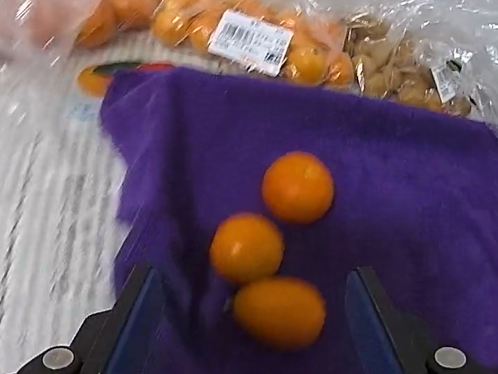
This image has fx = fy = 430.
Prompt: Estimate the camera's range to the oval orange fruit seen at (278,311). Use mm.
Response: 181 mm

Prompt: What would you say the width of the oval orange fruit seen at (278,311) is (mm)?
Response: 43 mm

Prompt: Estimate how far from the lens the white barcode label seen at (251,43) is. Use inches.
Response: 12.6 in

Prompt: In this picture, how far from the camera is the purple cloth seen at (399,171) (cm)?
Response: 29.9 cm

